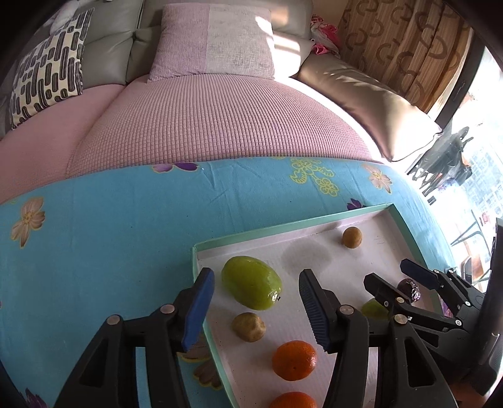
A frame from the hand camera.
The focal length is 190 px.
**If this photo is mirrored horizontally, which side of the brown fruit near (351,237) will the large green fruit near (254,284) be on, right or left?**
right

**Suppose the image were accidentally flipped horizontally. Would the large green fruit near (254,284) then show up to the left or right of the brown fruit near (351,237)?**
right

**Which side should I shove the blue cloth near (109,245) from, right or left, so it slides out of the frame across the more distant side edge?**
left

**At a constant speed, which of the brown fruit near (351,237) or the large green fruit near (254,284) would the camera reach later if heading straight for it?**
the brown fruit

